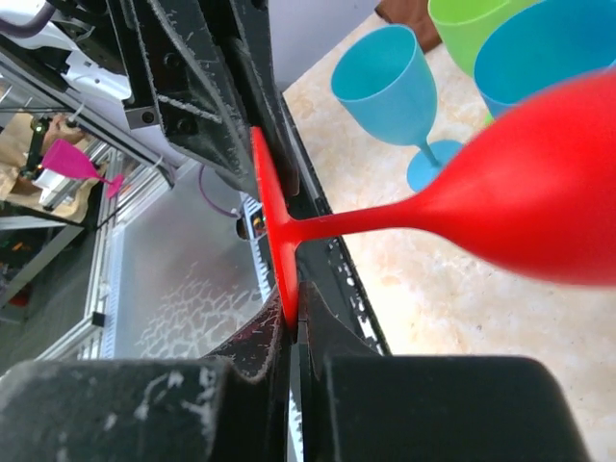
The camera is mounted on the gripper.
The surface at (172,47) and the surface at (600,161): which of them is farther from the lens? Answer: The surface at (172,47).
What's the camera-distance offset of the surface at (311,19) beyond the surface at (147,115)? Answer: 506 millimeters.
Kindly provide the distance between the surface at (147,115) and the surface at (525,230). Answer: 173 millimeters.
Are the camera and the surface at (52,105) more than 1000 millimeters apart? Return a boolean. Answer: False
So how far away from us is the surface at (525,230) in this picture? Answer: 116 millimeters.
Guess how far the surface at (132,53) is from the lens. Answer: 175 millimeters.
